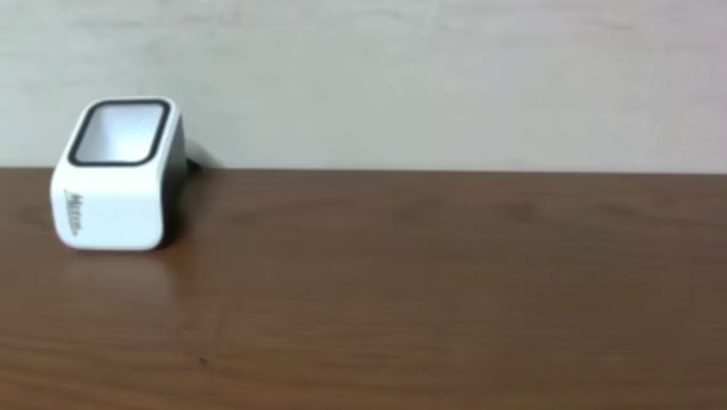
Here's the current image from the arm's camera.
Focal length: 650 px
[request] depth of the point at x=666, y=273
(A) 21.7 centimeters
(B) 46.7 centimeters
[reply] B
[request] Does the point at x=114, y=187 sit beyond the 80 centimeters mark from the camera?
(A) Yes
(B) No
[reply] B
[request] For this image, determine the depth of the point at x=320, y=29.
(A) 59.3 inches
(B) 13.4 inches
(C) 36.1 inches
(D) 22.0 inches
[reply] D
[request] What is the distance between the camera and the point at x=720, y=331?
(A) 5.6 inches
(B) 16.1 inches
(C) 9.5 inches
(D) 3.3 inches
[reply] B
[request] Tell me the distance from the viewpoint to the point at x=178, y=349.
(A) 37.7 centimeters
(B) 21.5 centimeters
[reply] A
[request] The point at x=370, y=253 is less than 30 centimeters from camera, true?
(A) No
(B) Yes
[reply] A
